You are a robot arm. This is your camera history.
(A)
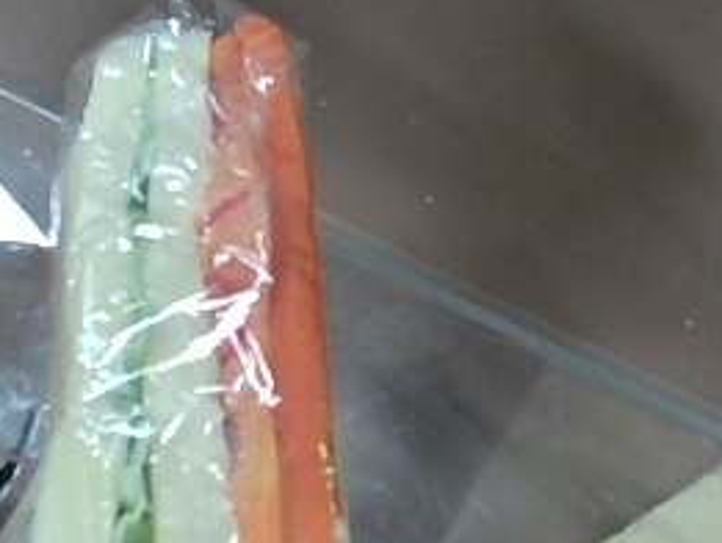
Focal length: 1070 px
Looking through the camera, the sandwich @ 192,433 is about 174 millimeters away.
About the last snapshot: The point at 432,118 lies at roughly 396 millimeters from the camera.
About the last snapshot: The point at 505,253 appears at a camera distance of 410 millimeters.
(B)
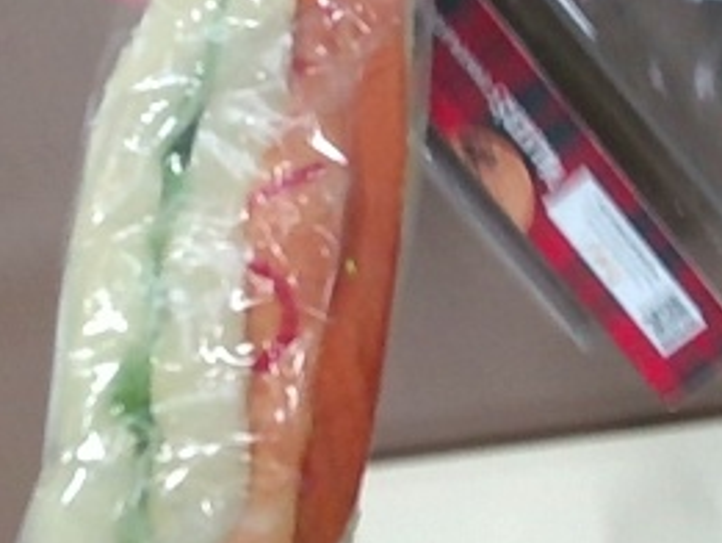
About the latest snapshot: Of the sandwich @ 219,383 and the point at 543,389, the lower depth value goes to the sandwich @ 219,383.
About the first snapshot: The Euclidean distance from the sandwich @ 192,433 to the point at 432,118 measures 243 millimeters.
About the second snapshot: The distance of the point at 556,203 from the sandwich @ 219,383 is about 266 millimeters.
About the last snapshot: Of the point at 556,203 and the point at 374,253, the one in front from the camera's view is the point at 374,253.
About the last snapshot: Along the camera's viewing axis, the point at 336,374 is 146 millimeters out.
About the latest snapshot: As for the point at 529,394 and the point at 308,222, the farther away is the point at 529,394.
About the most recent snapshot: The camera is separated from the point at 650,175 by 490 millimeters.
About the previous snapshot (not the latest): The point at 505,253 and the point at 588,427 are 72 millimeters apart.
